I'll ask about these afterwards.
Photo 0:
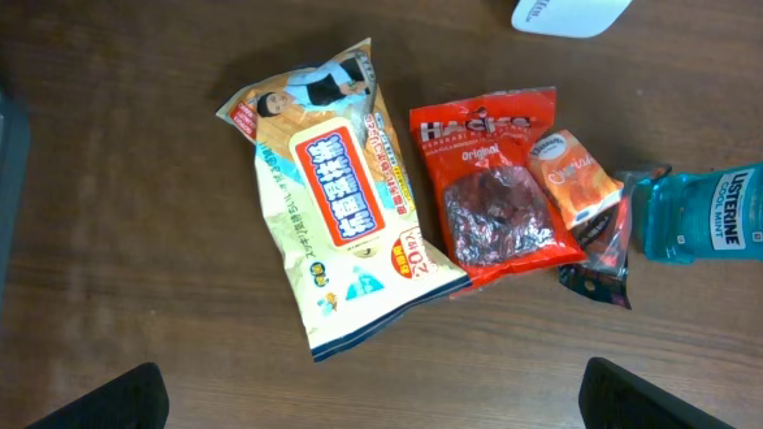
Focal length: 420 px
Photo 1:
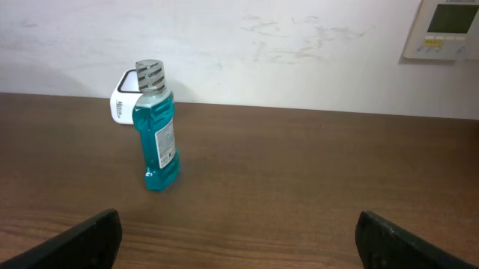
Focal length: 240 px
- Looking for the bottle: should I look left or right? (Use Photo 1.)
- left
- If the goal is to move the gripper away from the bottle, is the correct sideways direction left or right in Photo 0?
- left
